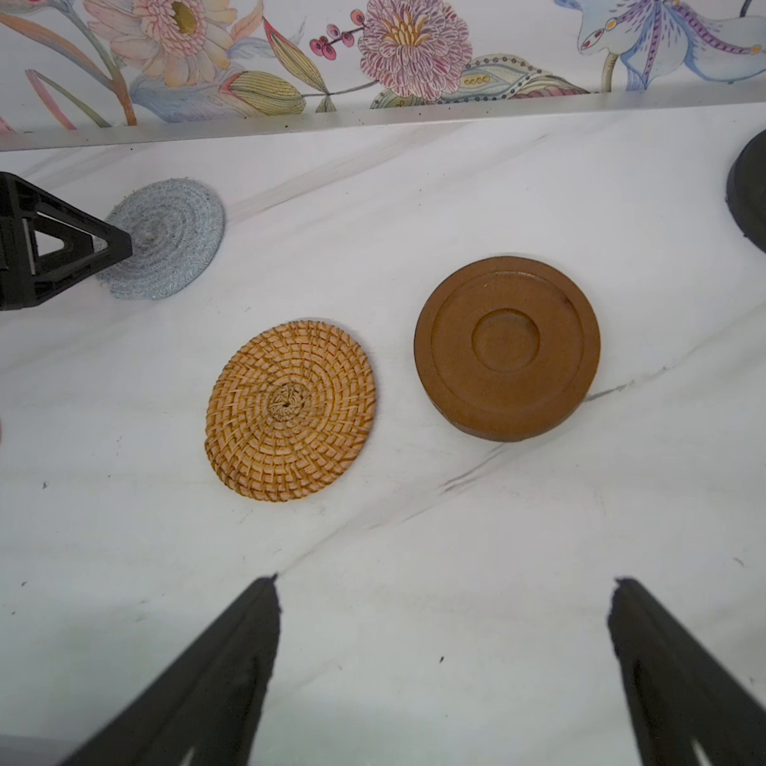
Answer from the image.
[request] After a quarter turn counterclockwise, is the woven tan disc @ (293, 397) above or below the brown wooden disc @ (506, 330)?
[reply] Below.
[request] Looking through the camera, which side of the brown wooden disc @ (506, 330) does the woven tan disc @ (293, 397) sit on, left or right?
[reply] Left.
